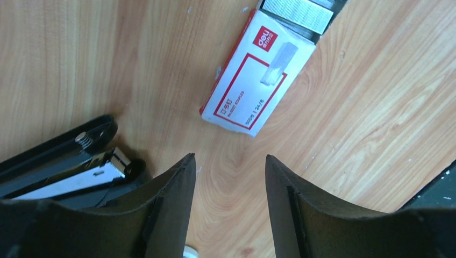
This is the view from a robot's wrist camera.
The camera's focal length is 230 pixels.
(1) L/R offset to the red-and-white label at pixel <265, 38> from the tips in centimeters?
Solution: right 1.9 cm
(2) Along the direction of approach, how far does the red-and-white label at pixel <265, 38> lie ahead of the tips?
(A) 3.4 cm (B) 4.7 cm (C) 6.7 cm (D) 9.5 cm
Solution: A
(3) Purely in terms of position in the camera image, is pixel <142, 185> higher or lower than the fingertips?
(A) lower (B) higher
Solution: A
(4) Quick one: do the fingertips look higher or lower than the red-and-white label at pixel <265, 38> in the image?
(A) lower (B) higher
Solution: A
